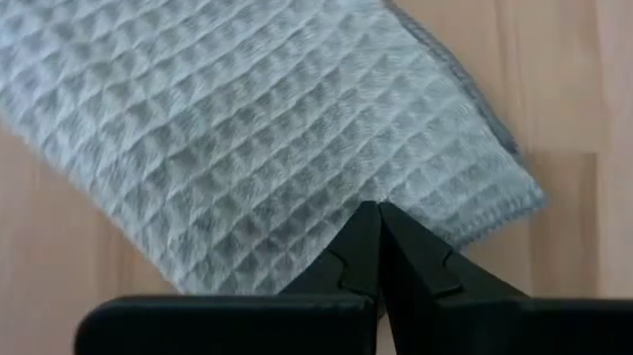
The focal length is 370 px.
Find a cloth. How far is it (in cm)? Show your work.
Pixel: (213, 80)
Opposite edges: (7, 123), (487, 123)
Size in the image = 487 − 7 = 480 px
Real size ≈ 14.0 cm
Depth = focal length × real size ÷ size in the image = 370 × 14.0 ÷ 480 = 10.8 cm
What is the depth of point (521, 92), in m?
0.137
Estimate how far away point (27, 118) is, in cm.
10.0
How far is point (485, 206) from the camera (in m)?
0.114
